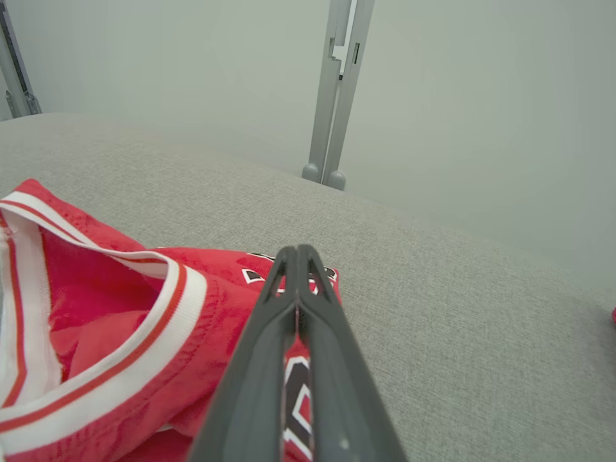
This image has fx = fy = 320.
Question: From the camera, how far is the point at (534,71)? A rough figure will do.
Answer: 53 cm, roughly.

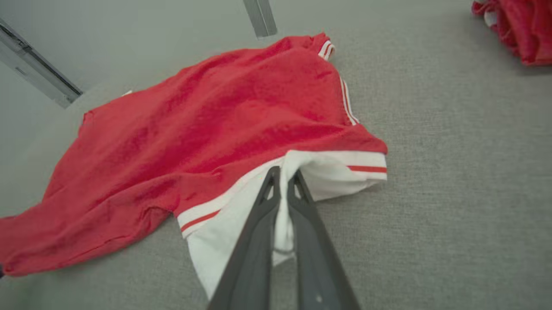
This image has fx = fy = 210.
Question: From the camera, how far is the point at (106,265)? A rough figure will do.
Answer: 20 cm, roughly.

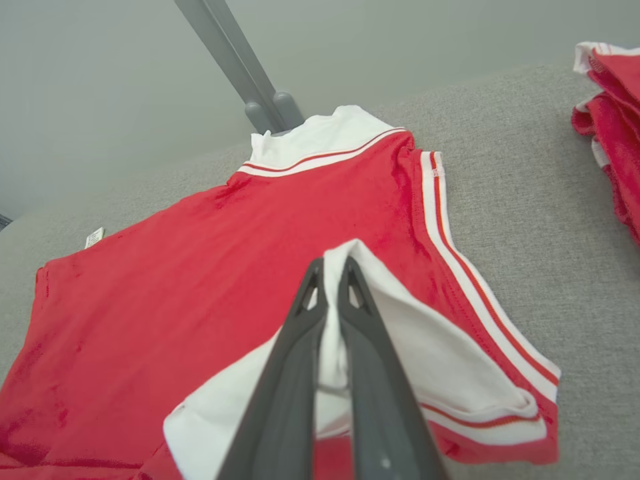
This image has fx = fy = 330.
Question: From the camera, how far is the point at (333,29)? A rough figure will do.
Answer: 55 cm, roughly.

